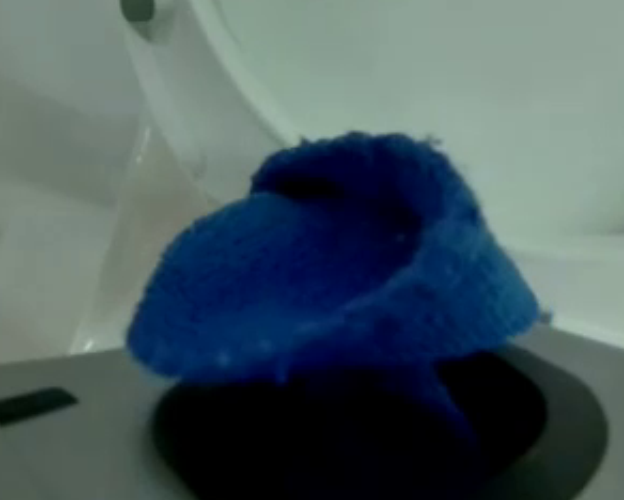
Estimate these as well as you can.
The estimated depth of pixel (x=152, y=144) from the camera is 19.6 centimetres.
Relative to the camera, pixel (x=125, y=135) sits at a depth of 19.4 centimetres.
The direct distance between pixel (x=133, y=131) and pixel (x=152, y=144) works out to 1.5 centimetres.
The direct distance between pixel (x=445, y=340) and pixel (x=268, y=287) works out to 3.8 centimetres.
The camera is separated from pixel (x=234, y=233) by 7.6 centimetres.
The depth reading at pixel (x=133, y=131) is 19.1 centimetres.
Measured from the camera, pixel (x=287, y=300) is 7.1 centimetres away.
